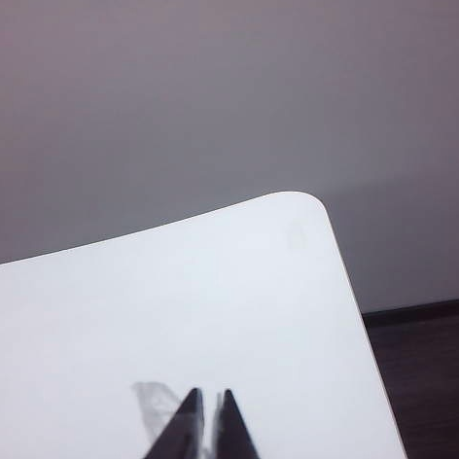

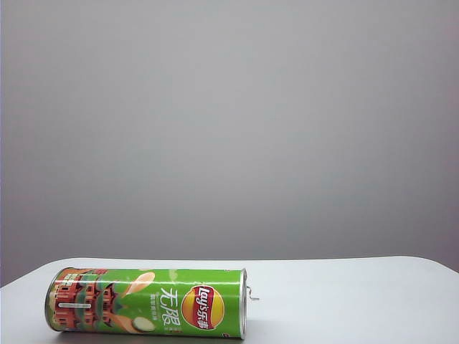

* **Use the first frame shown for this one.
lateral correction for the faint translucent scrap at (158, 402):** left
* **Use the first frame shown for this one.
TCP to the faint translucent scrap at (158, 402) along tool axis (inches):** 6
